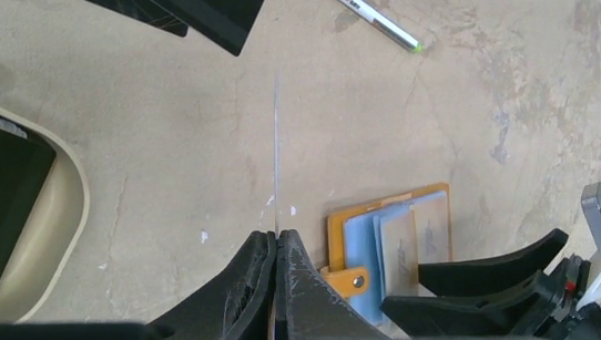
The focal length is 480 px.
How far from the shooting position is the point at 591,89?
62.4cm

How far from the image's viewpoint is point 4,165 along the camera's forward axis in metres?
0.204

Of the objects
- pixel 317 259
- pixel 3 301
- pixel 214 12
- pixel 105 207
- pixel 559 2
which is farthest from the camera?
pixel 559 2

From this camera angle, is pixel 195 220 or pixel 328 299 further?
pixel 195 220

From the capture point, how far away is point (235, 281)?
0.098 metres

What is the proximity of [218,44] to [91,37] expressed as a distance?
0.254 ft

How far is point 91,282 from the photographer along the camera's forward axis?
0.888 feet

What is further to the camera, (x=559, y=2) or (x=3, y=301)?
(x=559, y=2)

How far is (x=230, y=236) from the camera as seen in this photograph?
0.322 meters

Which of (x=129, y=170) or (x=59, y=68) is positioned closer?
(x=59, y=68)

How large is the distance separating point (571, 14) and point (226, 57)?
48.4 centimetres

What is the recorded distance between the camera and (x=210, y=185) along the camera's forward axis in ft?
1.015

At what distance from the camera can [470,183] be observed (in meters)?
0.479

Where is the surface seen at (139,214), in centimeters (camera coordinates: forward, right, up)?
(28.4, -9.6, -2.6)

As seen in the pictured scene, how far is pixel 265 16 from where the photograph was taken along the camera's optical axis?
1.061ft

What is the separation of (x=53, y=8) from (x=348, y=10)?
209 millimetres

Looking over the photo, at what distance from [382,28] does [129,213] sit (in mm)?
241

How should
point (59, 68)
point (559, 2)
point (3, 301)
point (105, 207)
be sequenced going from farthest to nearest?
point (559, 2)
point (105, 207)
point (59, 68)
point (3, 301)

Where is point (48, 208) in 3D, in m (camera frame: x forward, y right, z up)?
(0.247, -0.131, -0.020)

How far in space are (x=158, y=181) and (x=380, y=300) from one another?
0.641 ft

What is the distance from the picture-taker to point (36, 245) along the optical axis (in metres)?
0.243

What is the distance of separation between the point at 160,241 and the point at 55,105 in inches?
3.89

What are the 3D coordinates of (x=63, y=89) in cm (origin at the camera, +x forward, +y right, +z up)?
(25.4, -12.7, 4.3)
